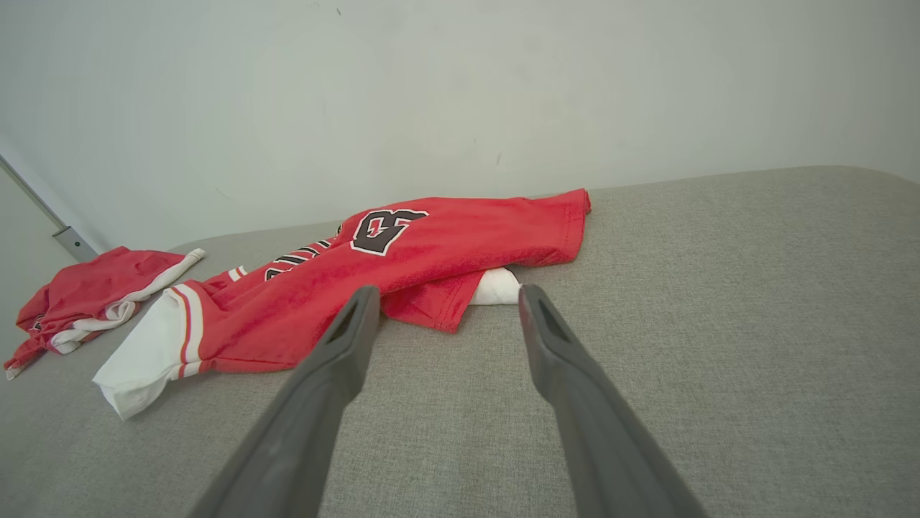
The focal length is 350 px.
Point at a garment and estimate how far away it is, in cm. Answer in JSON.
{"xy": [241, 322], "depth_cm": 27.4}
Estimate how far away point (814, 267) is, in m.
0.236
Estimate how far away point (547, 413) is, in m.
0.198
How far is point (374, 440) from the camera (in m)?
0.208
